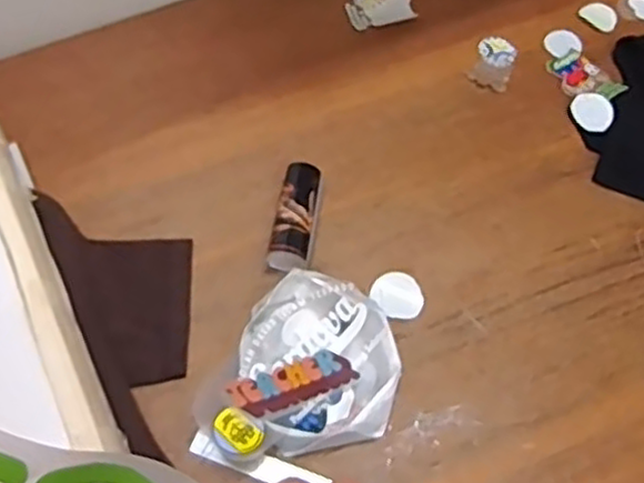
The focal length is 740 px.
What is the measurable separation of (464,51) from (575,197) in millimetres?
274

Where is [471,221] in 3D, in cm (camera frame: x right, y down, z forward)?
(19.0, -2.6, 95.1)

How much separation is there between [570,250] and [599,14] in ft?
1.37

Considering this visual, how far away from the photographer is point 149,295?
884 mm

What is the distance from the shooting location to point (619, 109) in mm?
1034

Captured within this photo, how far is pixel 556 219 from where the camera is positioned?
0.96 m

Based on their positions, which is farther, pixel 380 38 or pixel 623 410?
pixel 380 38

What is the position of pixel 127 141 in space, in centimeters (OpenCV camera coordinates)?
(-26.3, -13.5, 99.8)

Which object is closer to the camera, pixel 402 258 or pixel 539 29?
pixel 402 258

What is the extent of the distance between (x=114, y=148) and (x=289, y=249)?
29.2 cm

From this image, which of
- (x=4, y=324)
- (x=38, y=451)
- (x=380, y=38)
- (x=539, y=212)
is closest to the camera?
(x=38, y=451)

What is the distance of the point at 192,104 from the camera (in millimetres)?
1019

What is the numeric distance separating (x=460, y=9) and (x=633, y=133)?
1.042 ft

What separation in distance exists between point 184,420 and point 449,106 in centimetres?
55.3

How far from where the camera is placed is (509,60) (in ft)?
3.54

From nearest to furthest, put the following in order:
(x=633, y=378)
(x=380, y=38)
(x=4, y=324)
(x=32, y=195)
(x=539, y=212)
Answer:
(x=4, y=324) → (x=32, y=195) → (x=633, y=378) → (x=539, y=212) → (x=380, y=38)

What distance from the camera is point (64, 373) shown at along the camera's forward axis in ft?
2.23

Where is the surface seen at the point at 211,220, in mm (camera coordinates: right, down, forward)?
(-141, -27, 946)

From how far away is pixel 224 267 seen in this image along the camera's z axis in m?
0.92

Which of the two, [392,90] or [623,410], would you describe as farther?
[392,90]

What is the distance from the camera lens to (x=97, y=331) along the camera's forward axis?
84.0cm

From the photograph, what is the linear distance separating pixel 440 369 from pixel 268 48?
1.689 ft

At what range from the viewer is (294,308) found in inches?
34.27
